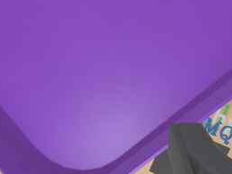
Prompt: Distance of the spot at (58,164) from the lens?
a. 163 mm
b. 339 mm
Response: b

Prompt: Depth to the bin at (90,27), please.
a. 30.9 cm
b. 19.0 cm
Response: a

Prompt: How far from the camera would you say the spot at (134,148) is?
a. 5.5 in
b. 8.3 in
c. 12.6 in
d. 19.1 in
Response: c

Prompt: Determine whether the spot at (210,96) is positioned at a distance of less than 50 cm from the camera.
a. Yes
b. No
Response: a

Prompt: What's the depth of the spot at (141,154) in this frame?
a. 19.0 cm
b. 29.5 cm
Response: b

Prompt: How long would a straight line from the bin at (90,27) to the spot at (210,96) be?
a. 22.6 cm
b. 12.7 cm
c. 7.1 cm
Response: b

